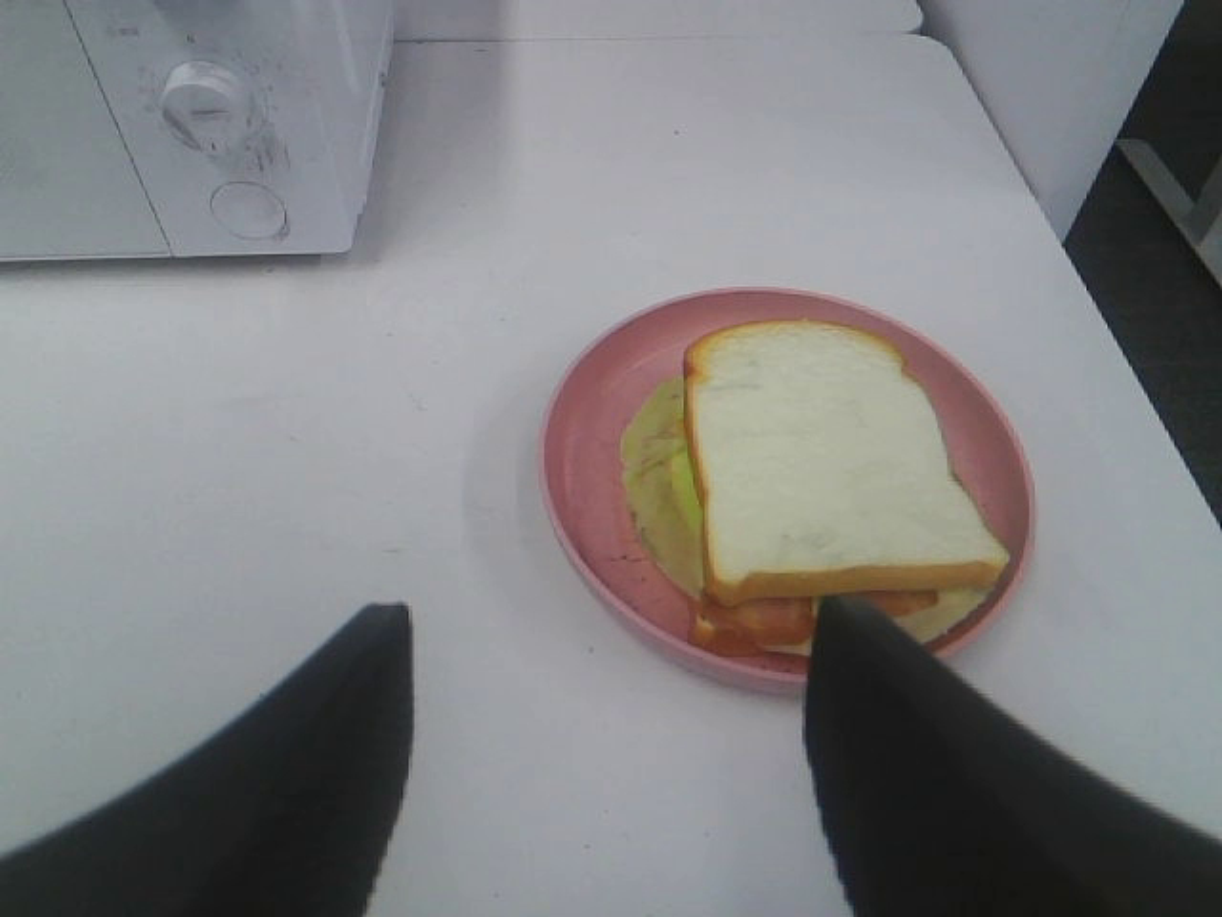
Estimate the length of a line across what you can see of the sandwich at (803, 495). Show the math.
True size: about 12.7 cm
Opposite edges: (660, 569), (937, 427)
Apparent size = sqrt((937 - 660)^2 + (569 - 427)^2) = 311 px
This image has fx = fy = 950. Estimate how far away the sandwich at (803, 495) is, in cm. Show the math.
Depth = focal length * true size / apparent size = 950 * 12.7 / 311 = 38.8 cm
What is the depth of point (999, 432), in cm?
42.3
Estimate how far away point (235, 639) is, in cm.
38.3
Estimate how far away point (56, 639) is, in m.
0.382
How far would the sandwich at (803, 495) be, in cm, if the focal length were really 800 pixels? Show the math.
Depth = focal length * true size / apparent size = 800 * 12.7 / 311 = 32.7 cm
